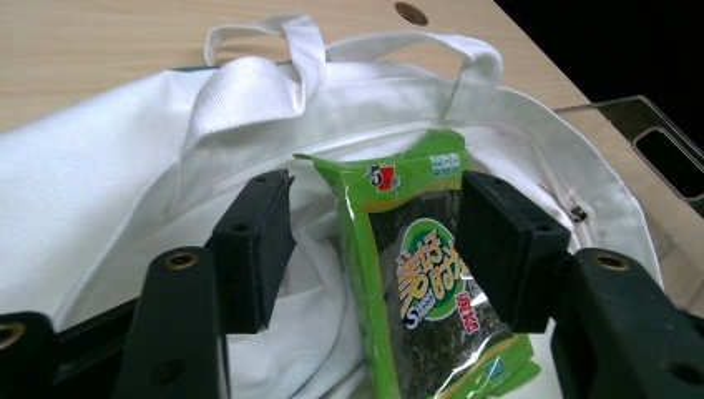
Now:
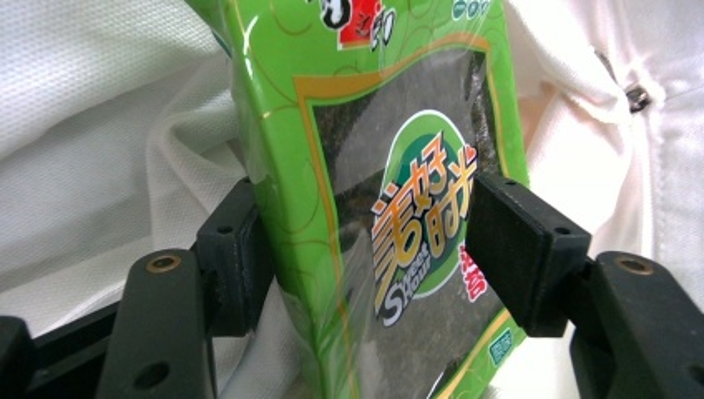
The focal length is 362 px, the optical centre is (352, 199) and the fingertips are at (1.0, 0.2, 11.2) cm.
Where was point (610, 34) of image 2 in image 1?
[551, 176]
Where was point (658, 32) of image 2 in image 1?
[576, 174]
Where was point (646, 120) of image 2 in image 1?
[588, 226]
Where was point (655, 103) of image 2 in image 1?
[589, 216]
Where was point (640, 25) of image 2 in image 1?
[565, 171]
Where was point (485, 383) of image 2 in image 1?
[483, 393]
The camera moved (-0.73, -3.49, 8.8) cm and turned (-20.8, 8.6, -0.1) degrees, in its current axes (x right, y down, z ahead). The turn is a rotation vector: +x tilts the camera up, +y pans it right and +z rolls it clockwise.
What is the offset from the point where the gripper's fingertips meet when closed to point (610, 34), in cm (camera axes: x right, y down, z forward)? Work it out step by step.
Same point in image 1: (551, 176)
Lens distortion: small
Corrected for the turn = (551, 176) rotated by (20.8, -8.6, 0.1) degrees = (499, 42)
Shift in x = 499 - 610 = -111 px
Pixels from centre = 499 - 352 = 147 px
Depth = (focal length × move right - pixels from centre × move ahead) / shift = (362 × (-0.73) - 147 × 8.8) / (-111) = (-264.26 - 1293.6) / (-111) = -1557.86 / (-111) = 14.0 cm
Right of the camera ≈ 10.1 cm
Down from the camera ≈ -6.5 cm
From the fingertips = (right, down, depth) - fingertips = (10.1, -6.5, 14.0) - (1.0, 0.2, 11.2) = (9.1, -6.7, 2.8) cm
Between the fingers? no
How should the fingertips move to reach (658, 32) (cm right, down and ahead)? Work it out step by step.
Same point in image 1: (576, 174)
Lens distortion: small
Corrected for the turn = (576, 174) rotated by (20.8, -8.6, 0.1) degrees = (523, 40)
Shift in x = 523 - 658 = -135 px
Pixels from centre = 523 - 352 = 171 px
Depth = (focal length × move right - pixels from centre × move ahead) / shift = (362 × (-0.73) - 171 × 8.8) / (-135) = (-264.26 - 1504.8) / (-135) = -1769.06 / (-135) = 13.1 cm
Right of the camera ≈ 11.2 cm
Down from the camera ≈ -6.1 cm
From the fingertips = (right, down, depth) - fingertips = (11.2, -6.1, 13.1) - (1.0, 0.2, 11.2) = (10.2, -6.3, 1.9) cm
Between the fingers? no
